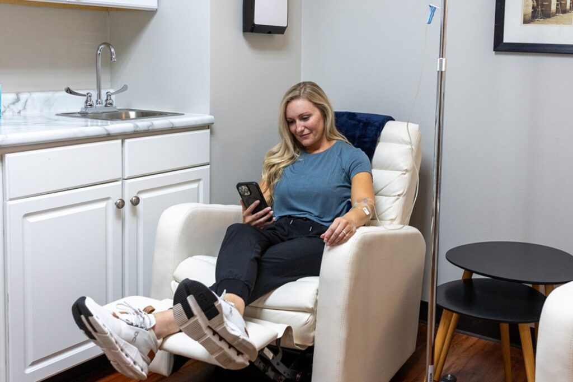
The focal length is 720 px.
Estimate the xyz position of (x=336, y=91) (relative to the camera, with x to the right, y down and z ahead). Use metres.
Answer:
(0.23, -0.45, 3.27)

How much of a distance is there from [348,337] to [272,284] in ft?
0.96

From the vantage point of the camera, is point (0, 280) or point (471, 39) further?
point (471, 39)

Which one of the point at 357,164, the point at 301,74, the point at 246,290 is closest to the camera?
the point at 246,290

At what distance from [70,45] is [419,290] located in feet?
5.72

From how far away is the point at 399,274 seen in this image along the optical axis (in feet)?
7.88

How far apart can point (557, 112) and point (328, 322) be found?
1.24m

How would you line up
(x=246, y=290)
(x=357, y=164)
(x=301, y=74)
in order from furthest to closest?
(x=301, y=74) > (x=357, y=164) > (x=246, y=290)

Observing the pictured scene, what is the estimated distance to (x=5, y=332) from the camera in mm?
2238

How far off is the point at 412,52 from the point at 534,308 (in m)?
1.23

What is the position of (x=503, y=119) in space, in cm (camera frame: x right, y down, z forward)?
(85, -28, 281)

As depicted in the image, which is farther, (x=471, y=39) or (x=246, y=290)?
(x=471, y=39)

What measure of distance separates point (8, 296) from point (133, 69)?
1.25 meters

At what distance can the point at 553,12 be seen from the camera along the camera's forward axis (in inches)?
103

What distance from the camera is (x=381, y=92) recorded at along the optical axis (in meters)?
3.12

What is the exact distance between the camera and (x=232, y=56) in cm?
297

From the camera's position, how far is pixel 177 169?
2789 millimetres

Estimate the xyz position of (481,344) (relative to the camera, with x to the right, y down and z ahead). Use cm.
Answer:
(78, 62, 290)

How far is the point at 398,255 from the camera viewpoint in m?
2.36

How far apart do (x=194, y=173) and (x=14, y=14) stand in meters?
0.92

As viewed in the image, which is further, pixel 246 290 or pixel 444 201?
pixel 444 201

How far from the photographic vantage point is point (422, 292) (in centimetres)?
311

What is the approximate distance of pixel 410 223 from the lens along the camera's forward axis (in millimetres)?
3146
